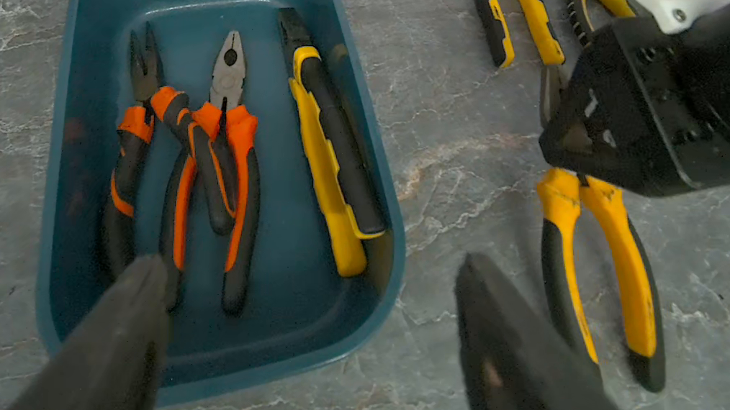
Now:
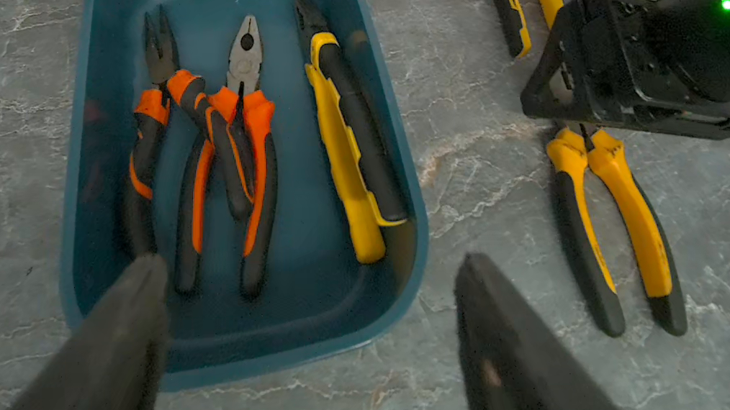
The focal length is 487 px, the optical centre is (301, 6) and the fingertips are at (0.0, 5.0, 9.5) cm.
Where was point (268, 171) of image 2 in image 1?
[250, 186]
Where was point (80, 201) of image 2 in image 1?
[59, 221]
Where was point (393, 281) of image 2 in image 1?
[374, 295]
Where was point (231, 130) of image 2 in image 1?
[213, 145]
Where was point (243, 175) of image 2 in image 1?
[224, 190]
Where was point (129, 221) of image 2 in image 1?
[110, 239]
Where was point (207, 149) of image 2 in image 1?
[190, 165]
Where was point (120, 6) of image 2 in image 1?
[105, 24]
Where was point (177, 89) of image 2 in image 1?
[160, 106]
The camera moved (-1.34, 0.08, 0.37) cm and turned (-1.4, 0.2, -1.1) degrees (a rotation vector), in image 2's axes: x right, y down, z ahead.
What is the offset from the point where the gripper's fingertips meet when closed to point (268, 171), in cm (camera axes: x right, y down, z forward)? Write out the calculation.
Same point in image 1: (250, 186)
Lens distortion: small
Corrected for the turn = (250, 186) rotated by (1.4, -0.2, 1.1) degrees = (245, 172)
Disparity in x = 245 − 268 = -23 px
Pixels from centre = 245 − 301 = -56 px
Depth = (focal length × move right − pixels from centre × move ahead) / disparity = (487 × (-1.34) − (-56) × 0.37) / (-23) = (-652.58 − (-20.72)) / (-23) = -631.86 / (-23) = 27.5 cm
Right of the camera ≈ -1.9 cm
Down from the camera ≈ 8.7 cm
From the fingertips = (right, down, depth) − fingertips = (-1.9, 8.7, 27.5) − (0.0, 5.0, 9.5) = (-1.9, 3.7, 18.0) cm
Would the fingertips close on that exact spot? no
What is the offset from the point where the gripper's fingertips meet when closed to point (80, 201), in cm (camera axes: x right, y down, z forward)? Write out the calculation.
Same point in image 1: (59, 221)
Lens distortion: small
Corrected for the turn = (59, 221) rotated by (1.4, -0.2, 1.1) degrees = (55, 203)
Disparity in x = 55 − 80 = -25 px
Pixels from centre = 55 − 301 = -246 px
Depth = (focal length × move right − pixels from centre × move ahead) / disparity = (487 × (-1.34) − (-246) × 0.37) / (-25) = (-652.58 − (-91.02)) / (-25) = -561.56 / (-25) = 22.5 cm
Right of the camera ≈ -10.2 cm
Down from the camera ≈ 8.5 cm
From the fingertips = (right, down, depth) − fingertips = (-10.2, 8.5, 22.5) − (0.0, 5.0, 9.5) = (-10.2, 3.5, 13.0) cm
Would the fingertips close on that exact spot? no
